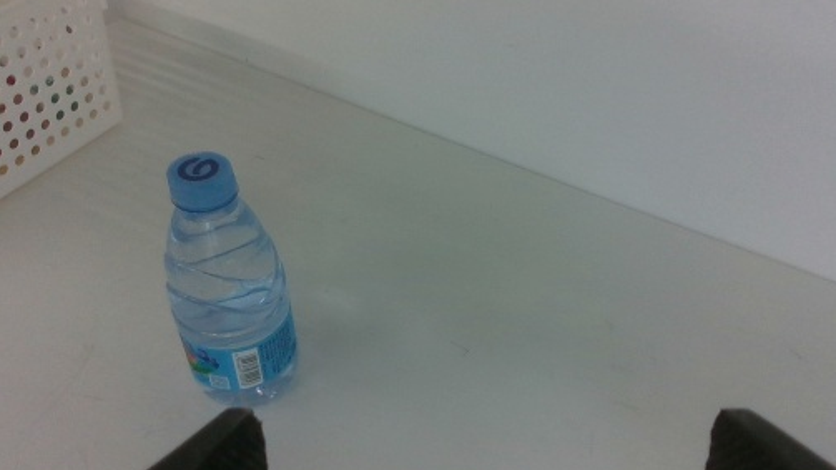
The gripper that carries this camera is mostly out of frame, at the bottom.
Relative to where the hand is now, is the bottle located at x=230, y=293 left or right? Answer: Left.
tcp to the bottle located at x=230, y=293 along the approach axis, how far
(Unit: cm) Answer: 26.5 centimetres.
